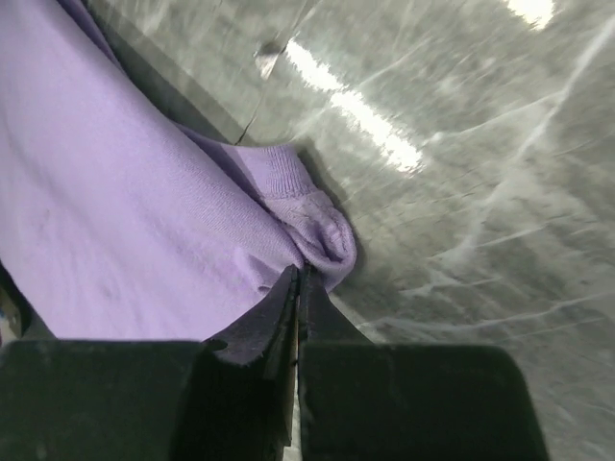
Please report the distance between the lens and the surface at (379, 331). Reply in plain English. The surface at (379, 331) sits about 147 mm away.
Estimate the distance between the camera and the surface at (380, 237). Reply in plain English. It's 133 mm away.
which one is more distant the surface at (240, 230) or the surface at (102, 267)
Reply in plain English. Probably the surface at (102, 267).
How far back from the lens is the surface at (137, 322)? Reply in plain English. About 231 mm from the camera.
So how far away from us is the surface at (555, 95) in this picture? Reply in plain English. Maybe 91 mm.
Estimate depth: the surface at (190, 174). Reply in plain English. Maybe 155 mm.
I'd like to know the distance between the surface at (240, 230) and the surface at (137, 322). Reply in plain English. Roughly 125 mm.
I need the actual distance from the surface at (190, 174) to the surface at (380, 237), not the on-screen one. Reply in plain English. I'd say 81 mm.
